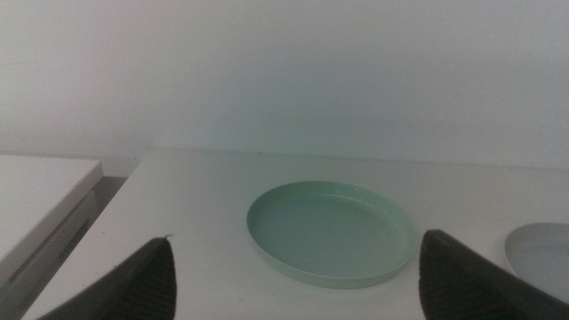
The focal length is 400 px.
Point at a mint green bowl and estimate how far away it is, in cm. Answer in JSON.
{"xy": [334, 236], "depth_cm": 46.1}
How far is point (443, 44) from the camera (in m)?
0.58
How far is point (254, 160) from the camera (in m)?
0.64
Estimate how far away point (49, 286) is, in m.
0.37
